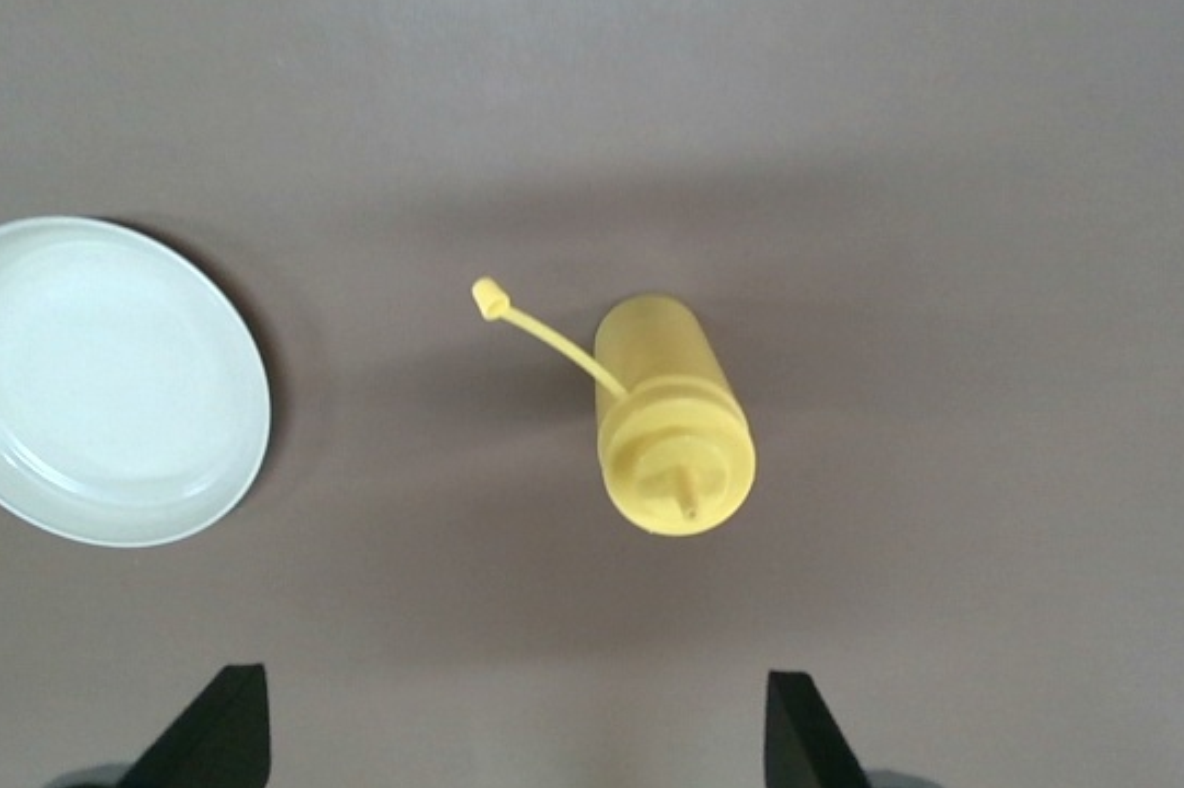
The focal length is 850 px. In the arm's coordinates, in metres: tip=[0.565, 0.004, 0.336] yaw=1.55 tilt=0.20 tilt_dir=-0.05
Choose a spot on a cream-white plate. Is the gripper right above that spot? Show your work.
Cream-white plate: at (90, 384)
Where the gripper would land: (558, 303)
Error right in the picture ≈ -0.277 m
Error up in the picture ≈ -0.045 m
Picture right, in the arm's axes = (cos(yaw), sin(yaw)) = (cos(1.55), sin(1.55)) = (0.021, 1.000)
Picture up, in the arm's axes = (-sin(yaw), cos(yaw)) = (-1.000, 0.021)
Move = error right * picture right + error up * picture up = -0.277 * (0.021, 1.000) + (-0.045) * (-1.000, 0.021) = (0.039, -0.278) m
Goal = tip + move = (0.565, 0.004) + (0.039, -0.278) = (0.604, -0.274) m
Length of the move = sqrt(0.039^2 + (-0.278)^2) = 0.281 m
Lined up (within 0.02 m)? 0.281 >= 0.02, so no
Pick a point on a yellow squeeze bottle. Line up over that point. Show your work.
Yellow squeeze bottle: at (675, 430)
Where the gripper would land: (558, 303)
Error right in the picture ≈ 0.049 m
Error up in the picture ≈ -0.014 m
Picture right, in the arm's axes = (cos(yaw), sin(yaw)) = (cos(1.55), sin(1.55)) = (0.021, 1.000)
Picture up, in the arm's axes = (-sin(yaw), cos(yaw)) = (-1.000, 0.021)
Move = error right * picture right + error up * picture up = 0.049 * (0.021, 1.000) + (-0.014) * (-1.000, 0.021) = (0.015, 0.049) m
Goal = tip + move = (0.565, 0.004) + (0.015, 0.049) = (0.580, 0.053) m
Length of the move = sqrt(0.015^2 + 0.049^2) = 0.051 m
Lined up to begin with (within 0.02 m)? 0.051 >= 0.02, so no
